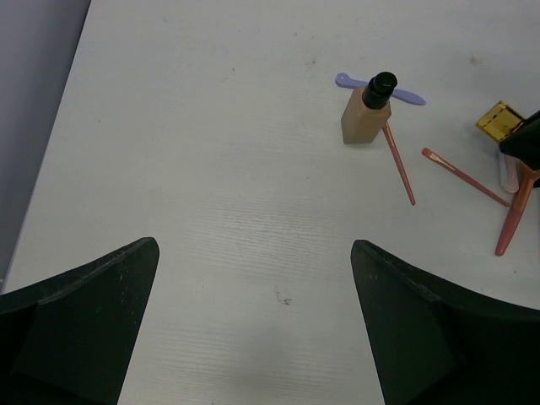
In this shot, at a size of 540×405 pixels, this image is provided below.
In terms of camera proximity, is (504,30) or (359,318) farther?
(504,30)

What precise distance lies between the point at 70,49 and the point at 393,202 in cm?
43.6

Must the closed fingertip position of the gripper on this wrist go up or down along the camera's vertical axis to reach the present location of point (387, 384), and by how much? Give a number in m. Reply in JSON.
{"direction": "down", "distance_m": 0.041}

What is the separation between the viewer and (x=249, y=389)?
30.5cm

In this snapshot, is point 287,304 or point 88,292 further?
point 287,304

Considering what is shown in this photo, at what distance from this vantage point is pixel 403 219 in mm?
340

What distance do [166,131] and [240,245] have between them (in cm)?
15.2

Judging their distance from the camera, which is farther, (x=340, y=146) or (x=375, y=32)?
(x=375, y=32)

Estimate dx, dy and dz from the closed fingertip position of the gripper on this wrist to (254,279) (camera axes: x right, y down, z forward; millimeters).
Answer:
(-6, 54, 178)

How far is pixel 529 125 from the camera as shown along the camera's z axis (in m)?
0.292

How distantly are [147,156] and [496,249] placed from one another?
1.238 ft

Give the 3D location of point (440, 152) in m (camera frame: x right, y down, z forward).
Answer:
(0.191, -0.061, 0.357)

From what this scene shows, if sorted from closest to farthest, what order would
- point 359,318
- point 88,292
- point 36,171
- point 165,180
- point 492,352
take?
point 492,352 < point 88,292 < point 359,318 < point 165,180 < point 36,171

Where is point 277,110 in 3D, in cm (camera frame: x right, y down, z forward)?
(1.3, -10.9, 36.9)

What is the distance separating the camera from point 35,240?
33.7 centimetres

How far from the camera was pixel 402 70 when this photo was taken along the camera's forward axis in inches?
14.95

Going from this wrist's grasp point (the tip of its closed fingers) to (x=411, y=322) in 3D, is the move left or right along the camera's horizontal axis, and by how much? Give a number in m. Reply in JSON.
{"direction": "right", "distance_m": 0.045}

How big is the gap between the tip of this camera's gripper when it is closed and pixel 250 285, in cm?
18.7

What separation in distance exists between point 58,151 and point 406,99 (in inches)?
15.46

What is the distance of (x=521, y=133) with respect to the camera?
0.295 meters

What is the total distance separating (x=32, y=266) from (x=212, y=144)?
0.728 ft

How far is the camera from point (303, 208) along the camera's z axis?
13.53 inches

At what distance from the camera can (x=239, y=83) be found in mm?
378

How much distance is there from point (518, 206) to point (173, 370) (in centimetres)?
38.2

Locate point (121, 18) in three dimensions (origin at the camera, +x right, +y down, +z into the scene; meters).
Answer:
(-0.177, -0.233, 0.401)

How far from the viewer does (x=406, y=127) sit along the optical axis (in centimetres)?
36.4

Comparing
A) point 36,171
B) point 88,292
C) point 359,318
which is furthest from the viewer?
point 36,171
